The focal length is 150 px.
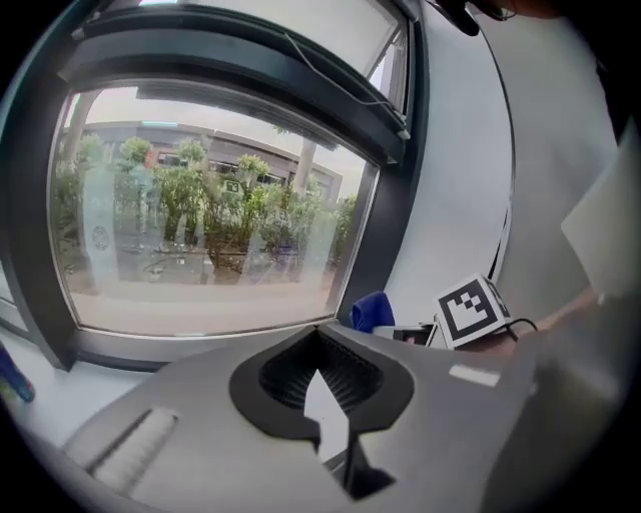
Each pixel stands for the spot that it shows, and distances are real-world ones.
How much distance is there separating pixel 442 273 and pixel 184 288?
679 millimetres

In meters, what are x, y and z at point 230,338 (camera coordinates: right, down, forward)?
(-0.248, 0.238, 0.363)

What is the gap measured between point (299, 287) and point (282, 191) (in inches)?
11.90

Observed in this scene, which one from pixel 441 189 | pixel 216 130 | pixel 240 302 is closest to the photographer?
pixel 216 130

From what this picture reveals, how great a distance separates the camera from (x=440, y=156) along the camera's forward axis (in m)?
0.312

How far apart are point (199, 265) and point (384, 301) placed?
1.421 feet

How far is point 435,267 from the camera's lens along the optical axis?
0.340m

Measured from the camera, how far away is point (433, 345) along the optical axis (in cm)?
13.0

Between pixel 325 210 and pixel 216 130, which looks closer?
pixel 216 130

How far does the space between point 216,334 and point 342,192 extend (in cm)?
56.9

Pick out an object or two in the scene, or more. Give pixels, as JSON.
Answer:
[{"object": "wide window glass", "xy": [210, 241]}]

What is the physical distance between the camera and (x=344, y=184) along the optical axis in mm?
442

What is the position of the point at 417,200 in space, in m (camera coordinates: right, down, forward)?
(0.287, -0.156, 0.380)

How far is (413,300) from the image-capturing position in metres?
0.384

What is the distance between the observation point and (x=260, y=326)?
1.478 ft

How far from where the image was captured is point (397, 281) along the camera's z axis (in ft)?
1.399

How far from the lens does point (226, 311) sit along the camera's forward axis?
397 mm

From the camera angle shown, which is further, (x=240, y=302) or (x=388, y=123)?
(x=240, y=302)
